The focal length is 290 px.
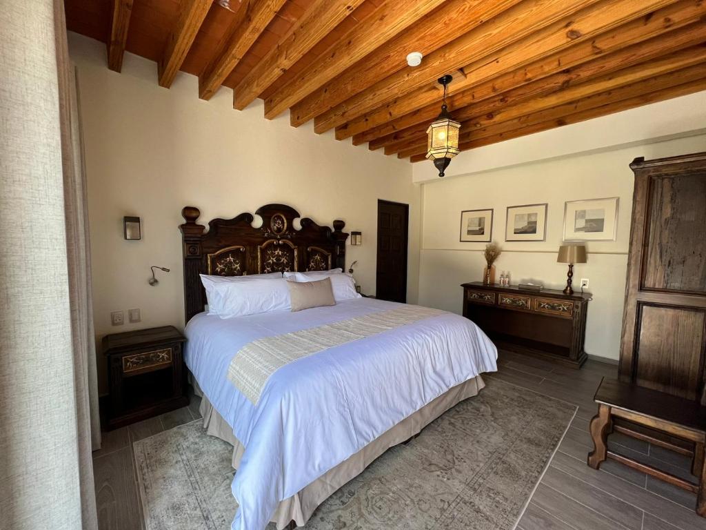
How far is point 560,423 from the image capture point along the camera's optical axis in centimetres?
230

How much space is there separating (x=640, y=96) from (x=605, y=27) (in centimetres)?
154

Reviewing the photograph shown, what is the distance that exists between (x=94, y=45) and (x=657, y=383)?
5091mm

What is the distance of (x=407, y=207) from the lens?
16.8 ft

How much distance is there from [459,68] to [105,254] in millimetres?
3386

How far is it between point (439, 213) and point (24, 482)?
518 centimetres

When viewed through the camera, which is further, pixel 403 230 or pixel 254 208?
pixel 403 230

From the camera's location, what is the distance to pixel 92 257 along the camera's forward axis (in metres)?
2.36

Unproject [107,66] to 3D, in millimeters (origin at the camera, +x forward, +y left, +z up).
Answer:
(2379, 2042, 1647)

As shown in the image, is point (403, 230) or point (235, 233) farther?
point (403, 230)

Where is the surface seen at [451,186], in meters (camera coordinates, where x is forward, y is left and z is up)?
(4.89, -1.68, 1.34)

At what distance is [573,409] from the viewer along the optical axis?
2504mm

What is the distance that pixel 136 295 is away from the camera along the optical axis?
2.58m

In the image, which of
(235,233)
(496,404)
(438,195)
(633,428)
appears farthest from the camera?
(438,195)

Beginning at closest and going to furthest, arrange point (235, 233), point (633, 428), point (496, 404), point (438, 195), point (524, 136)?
point (633, 428)
point (496, 404)
point (235, 233)
point (524, 136)
point (438, 195)

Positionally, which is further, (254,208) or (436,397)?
(254,208)

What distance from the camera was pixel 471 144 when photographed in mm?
4180

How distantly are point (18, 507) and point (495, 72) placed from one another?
3.43 m

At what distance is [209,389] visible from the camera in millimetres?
1901

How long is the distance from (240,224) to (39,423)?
2496 millimetres

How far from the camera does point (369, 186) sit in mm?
4457

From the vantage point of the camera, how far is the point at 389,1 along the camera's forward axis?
72.7 inches

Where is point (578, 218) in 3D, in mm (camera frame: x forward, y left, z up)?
(3650, -2879, 593)
